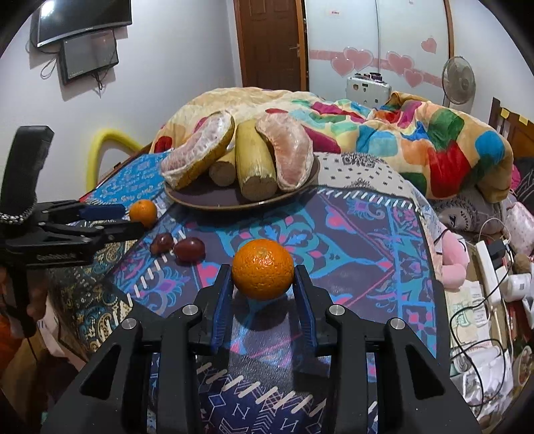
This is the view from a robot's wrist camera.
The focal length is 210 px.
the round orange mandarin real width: 3.4 cm
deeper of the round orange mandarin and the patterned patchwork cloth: The patterned patchwork cloth
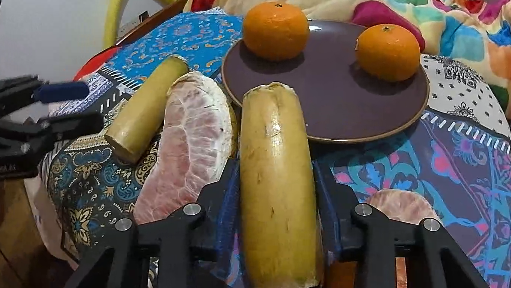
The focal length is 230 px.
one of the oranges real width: 6.3 cm
